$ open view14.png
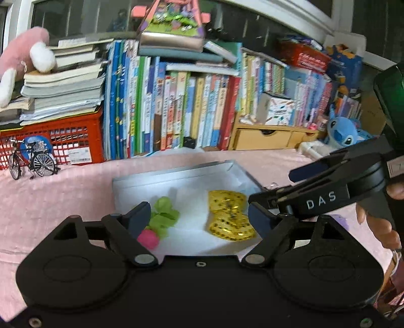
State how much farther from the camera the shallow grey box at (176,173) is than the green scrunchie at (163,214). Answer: 13.9cm
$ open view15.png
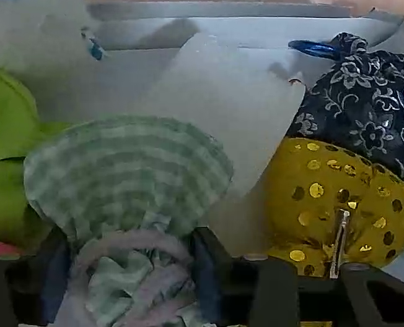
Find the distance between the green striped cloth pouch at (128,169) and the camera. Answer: 13.8cm
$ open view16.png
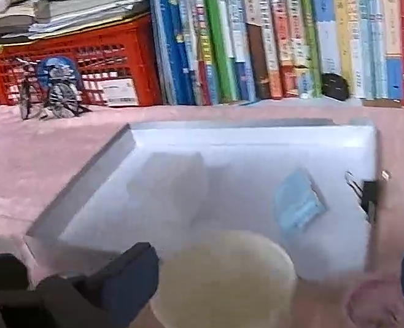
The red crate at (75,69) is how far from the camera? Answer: 69.0cm
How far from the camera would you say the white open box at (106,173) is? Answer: 51.2cm
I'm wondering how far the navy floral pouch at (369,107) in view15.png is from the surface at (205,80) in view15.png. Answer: 8.7cm
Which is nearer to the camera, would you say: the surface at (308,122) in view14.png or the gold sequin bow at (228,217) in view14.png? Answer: the gold sequin bow at (228,217) in view14.png
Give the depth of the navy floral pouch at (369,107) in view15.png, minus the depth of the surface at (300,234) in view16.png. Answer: -14.8cm
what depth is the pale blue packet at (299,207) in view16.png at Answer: 36.8cm
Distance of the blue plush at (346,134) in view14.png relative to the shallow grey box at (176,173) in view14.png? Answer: 63.7cm
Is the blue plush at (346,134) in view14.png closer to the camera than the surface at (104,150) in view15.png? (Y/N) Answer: N
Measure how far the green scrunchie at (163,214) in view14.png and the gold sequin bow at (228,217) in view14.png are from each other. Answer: 10.8cm
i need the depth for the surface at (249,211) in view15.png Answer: 20.0cm
